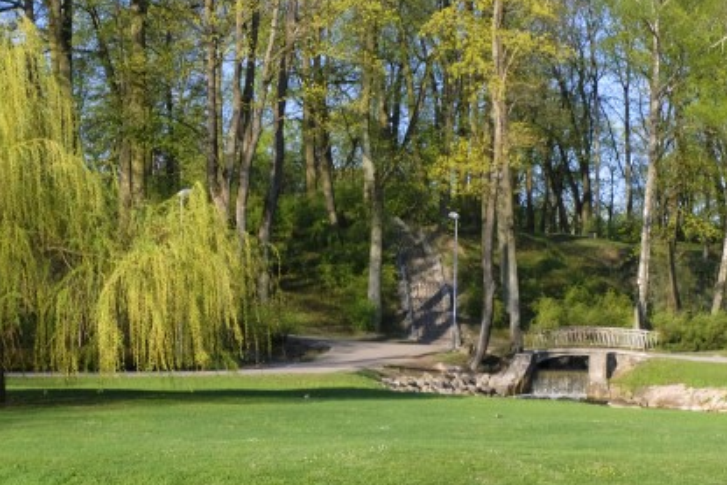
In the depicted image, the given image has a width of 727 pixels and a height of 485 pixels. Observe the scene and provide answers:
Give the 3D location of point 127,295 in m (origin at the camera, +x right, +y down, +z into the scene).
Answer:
(-4.24, 0.98, 24.83)

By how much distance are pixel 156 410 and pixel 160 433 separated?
5.56 metres

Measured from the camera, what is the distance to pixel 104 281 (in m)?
25.0

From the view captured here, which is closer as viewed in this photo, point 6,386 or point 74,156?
point 74,156

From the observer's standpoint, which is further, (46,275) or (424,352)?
(424,352)

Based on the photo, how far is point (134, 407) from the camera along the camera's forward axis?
27731mm

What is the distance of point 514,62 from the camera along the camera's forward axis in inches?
1679

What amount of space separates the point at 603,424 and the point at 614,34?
30902mm

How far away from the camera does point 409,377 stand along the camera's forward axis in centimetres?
3853

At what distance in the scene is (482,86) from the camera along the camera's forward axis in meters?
42.0

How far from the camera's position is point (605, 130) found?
7525 cm

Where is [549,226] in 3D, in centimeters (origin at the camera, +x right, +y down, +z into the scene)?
(1077, -94, 7592)

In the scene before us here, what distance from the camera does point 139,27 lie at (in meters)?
43.5

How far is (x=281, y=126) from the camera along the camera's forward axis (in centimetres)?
4556

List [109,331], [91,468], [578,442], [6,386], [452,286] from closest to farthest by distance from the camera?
[91,468], [578,442], [109,331], [6,386], [452,286]

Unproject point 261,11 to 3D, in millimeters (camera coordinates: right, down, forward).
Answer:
(-2828, -6627, 39147)

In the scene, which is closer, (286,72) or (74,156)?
(74,156)

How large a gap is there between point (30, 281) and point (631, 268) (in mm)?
41921

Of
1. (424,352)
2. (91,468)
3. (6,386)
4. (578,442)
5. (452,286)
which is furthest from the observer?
(452,286)

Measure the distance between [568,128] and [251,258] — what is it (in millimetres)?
40709

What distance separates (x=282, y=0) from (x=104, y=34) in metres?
7.16

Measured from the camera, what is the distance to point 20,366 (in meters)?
30.2

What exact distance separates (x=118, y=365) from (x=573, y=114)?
46.9 m
